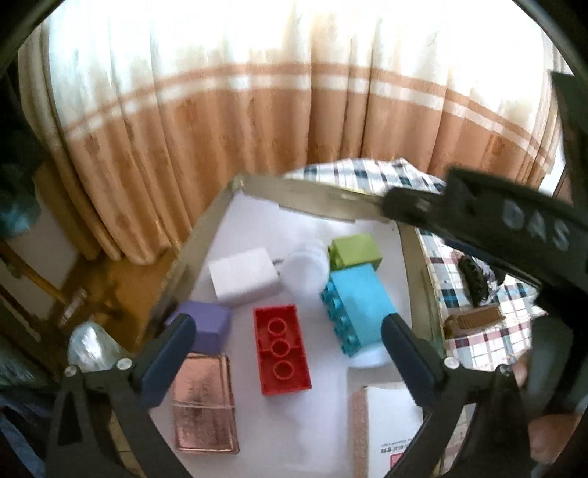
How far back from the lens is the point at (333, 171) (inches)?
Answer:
roughly 13.0 inches
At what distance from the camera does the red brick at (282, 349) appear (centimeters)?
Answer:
roughly 14.1 centimeters
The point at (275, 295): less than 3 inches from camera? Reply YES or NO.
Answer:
NO
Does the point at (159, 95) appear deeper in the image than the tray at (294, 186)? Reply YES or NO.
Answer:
YES
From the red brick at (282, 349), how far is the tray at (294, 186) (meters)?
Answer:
roughly 0.171 meters
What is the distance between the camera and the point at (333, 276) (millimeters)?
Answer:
roughly 169 millimeters
